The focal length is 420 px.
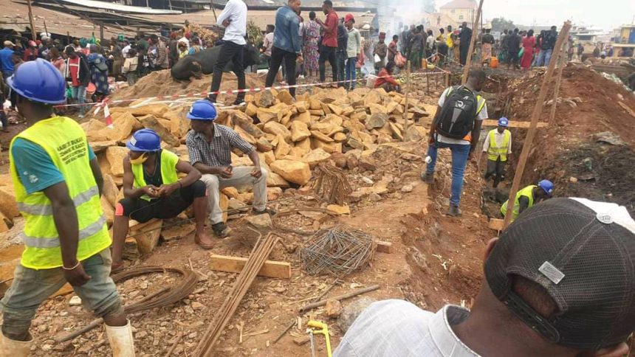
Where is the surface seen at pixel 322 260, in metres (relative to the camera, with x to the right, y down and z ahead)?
(0.04, 0.73, 3.81)

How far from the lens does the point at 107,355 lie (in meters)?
2.97

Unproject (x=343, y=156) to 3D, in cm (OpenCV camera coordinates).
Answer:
(44, -36, 702)

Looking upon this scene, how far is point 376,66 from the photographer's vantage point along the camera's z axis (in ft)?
51.1

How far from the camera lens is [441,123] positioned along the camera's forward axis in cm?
528

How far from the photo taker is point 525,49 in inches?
723

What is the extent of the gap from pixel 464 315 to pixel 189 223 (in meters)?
4.05

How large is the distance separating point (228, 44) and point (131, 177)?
3799mm

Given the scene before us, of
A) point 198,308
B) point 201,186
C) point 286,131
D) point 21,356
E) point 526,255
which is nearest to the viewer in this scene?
point 526,255

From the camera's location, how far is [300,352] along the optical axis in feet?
9.59

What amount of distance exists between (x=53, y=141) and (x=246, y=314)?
1879 millimetres

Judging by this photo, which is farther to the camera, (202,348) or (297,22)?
(297,22)

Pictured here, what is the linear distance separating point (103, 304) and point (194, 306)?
3.20ft

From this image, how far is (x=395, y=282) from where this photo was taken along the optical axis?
366cm

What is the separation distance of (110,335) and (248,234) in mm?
1816

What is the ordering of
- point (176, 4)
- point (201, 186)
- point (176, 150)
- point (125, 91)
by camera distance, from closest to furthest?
point (201, 186)
point (176, 150)
point (125, 91)
point (176, 4)

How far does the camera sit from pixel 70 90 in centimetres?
1105

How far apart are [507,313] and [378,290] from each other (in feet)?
8.75

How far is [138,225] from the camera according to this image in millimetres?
4277

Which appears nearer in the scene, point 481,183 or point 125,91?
point 481,183

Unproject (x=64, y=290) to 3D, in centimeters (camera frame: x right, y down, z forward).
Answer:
(-220, 97, 367)

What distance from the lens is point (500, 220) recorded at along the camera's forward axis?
21.0 feet

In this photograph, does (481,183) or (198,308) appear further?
(481,183)
